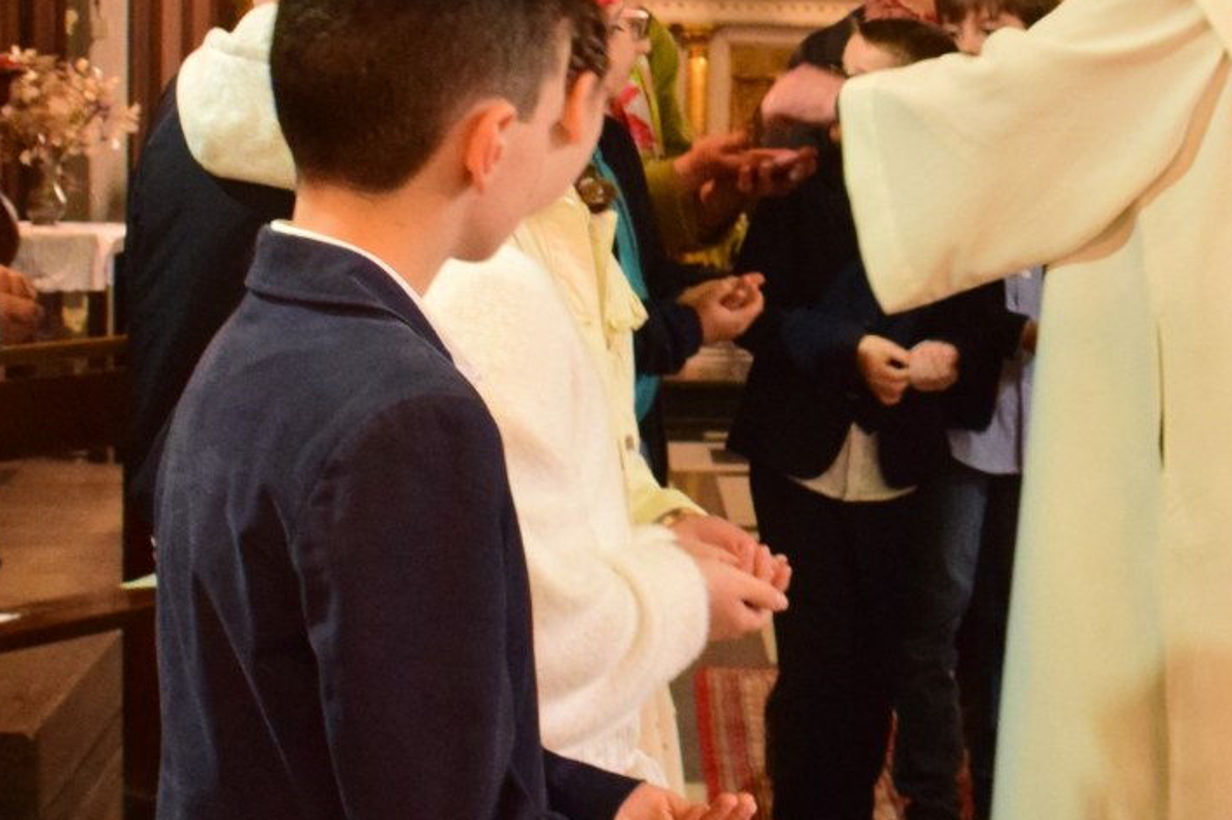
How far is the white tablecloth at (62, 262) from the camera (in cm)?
744.1
